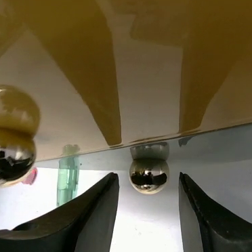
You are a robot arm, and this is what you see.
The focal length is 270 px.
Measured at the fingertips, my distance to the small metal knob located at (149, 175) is 0.7 centimetres.
